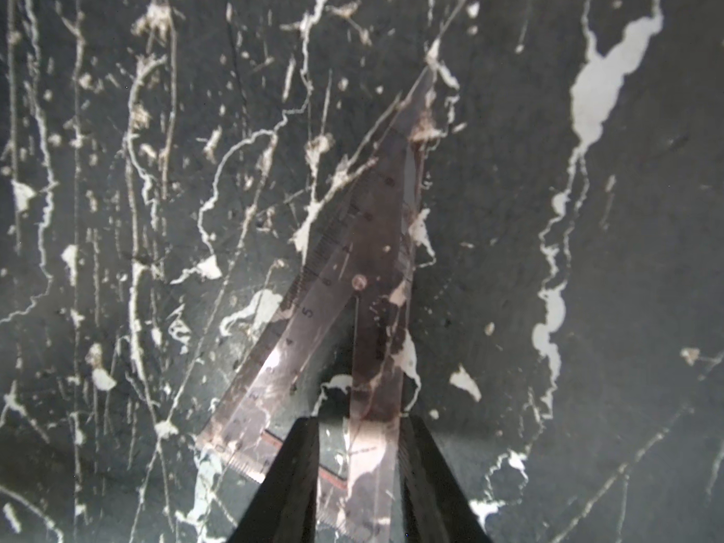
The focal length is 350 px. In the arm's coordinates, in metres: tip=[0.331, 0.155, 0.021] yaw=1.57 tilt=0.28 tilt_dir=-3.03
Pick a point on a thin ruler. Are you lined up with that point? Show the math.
Thin ruler: at (381, 330)
Spot straight below the gripper: (378, 411)
Error right in the image ≈ 0.000 m
Error up in the image ≈ 0.025 m
Image right, in the arm's axes = (cos(yaw), sin(yaw)) = (cos(1.57), sin(1.57)) = (0.001, 1.000)
Image up, in the arm's axes = (-sin(yaw), cos(yaw)) = (-1.000, 0.001)
Move = error right * image right + error up * image up = 0.000 * (0.001, 1.000) + 0.025 * (-1.000, 0.001) = (-0.025, 0.000) m
Goal = tip + move = (0.331, 0.155) + (-0.025, 0.000) = (0.306, 0.155) m
Distance to move = sqrt((-0.025)^2 + 0.000^2) = 0.025 m
Lined up (within 0.02 m)? 0.025 >= 0.02, so no
